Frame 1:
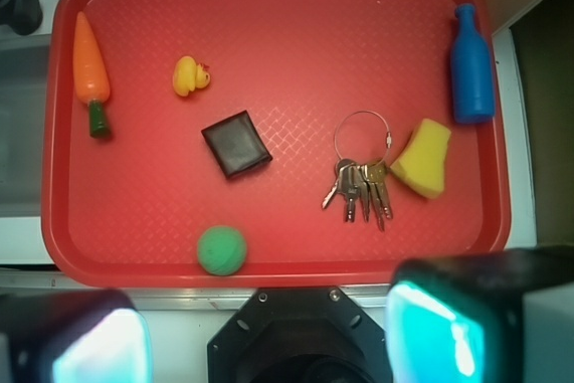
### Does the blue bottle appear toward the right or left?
right

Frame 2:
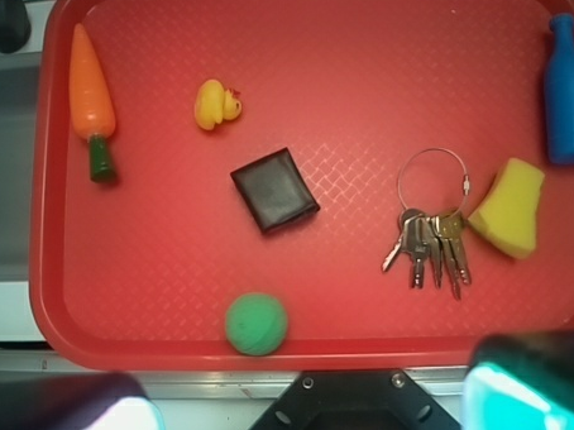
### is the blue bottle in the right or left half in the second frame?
right

